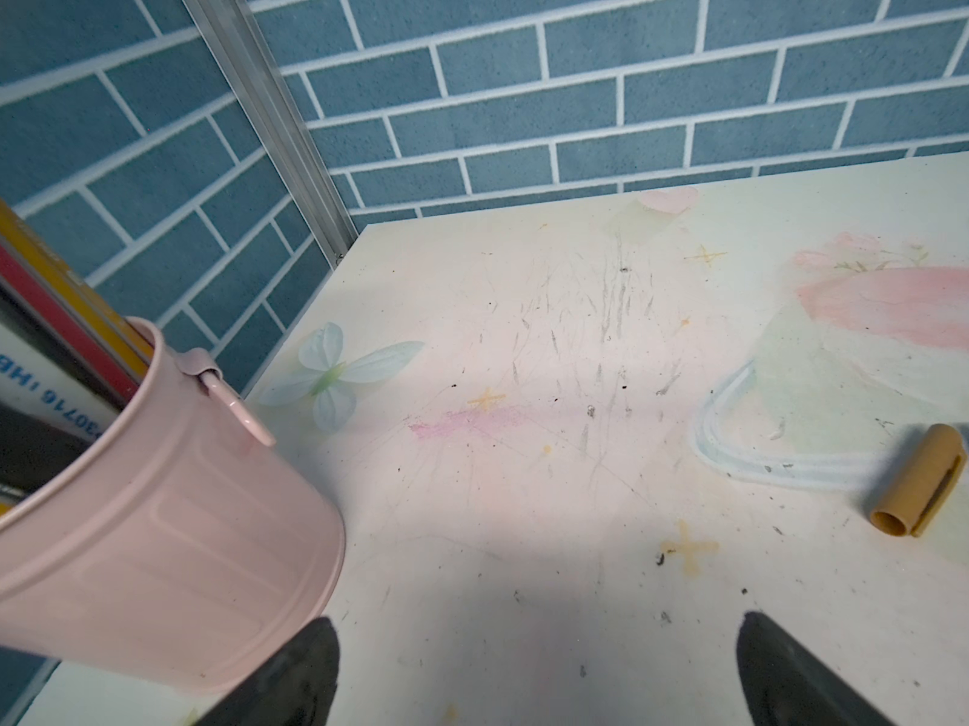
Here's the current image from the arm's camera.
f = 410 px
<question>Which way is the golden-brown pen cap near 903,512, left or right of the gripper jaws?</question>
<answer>right</answer>
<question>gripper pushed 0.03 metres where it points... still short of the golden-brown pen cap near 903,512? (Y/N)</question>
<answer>Y</answer>
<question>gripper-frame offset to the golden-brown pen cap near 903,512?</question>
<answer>right by 0.144 metres; down by 0.024 metres; forward by 0.060 metres</answer>
